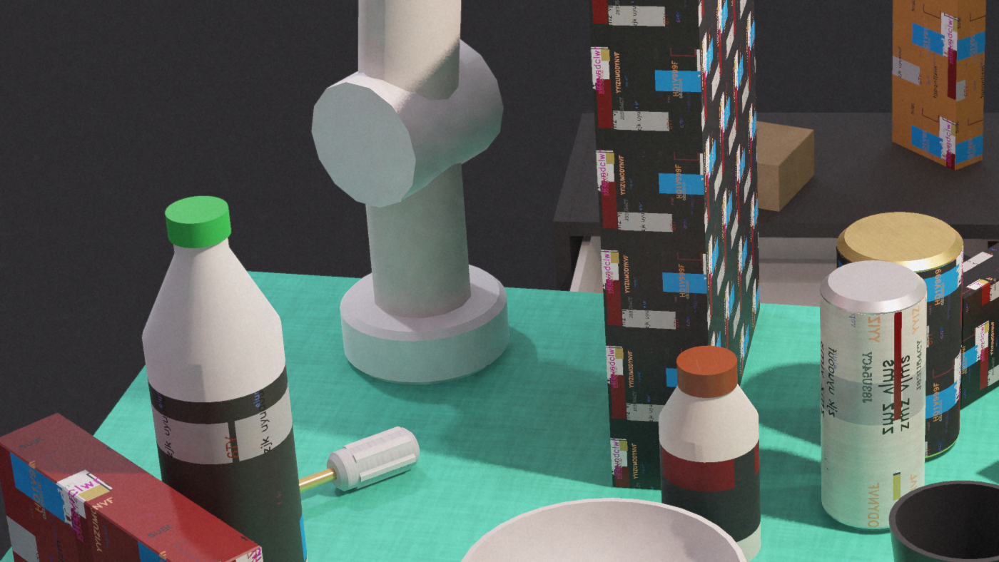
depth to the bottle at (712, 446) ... 1.33 meters
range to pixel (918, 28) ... 2.70 meters
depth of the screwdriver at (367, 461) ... 1.44 meters
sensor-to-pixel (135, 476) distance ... 1.31 meters
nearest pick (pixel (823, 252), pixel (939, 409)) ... pixel (939, 409)
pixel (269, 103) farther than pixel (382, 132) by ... 2.75 meters
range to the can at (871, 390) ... 1.34 meters
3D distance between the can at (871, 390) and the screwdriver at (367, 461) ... 0.28 meters
